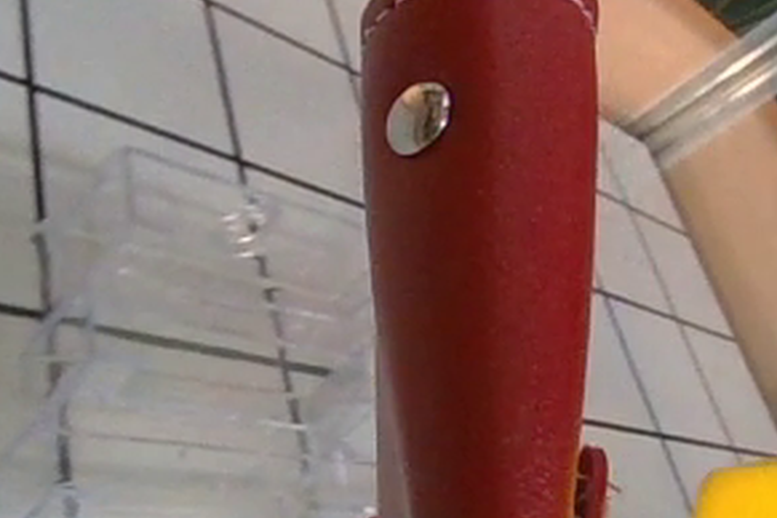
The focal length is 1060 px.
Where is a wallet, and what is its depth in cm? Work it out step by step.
Location: (481, 372)
Endpoints: (388, 397), (583, 397)
Size in pixels = 583 - 388 = 195 px
Real size ≈ 1.5 cm
Distance = focal length * real size / size in pixels = 1060 * 1.5 / 195 = 8.2 cm
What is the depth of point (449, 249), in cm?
8.3
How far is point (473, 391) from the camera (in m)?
0.078
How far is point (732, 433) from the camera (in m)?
0.714
